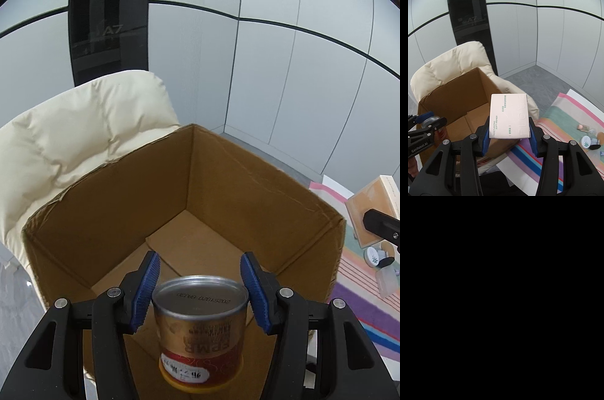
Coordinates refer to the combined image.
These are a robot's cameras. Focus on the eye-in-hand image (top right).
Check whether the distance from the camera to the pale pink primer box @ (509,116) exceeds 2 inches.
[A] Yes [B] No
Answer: [A]
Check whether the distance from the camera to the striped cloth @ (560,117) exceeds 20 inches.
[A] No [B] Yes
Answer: [A]
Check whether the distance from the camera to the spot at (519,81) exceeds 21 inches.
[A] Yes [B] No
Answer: [A]
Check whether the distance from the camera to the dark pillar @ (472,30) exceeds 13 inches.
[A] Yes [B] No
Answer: [A]
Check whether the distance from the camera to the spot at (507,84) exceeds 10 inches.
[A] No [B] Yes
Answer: [B]
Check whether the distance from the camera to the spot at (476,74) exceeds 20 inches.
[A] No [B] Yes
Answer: [A]
